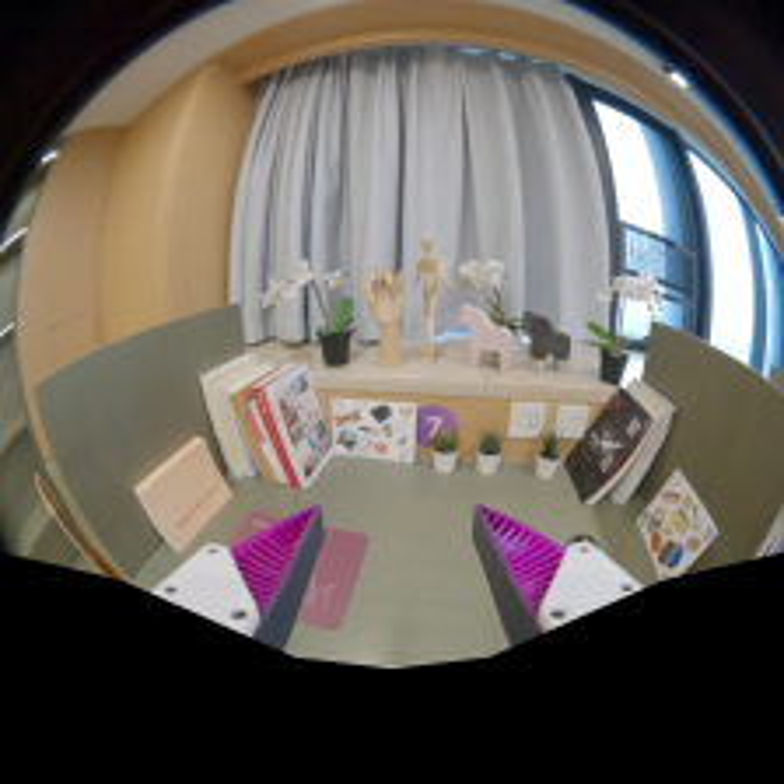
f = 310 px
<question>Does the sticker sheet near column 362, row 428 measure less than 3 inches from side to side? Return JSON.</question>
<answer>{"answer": false}</answer>
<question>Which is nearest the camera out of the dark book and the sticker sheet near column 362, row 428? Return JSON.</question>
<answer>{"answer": "dark book"}</answer>
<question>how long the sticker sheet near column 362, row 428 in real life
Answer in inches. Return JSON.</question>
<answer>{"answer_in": 8.1}</answer>
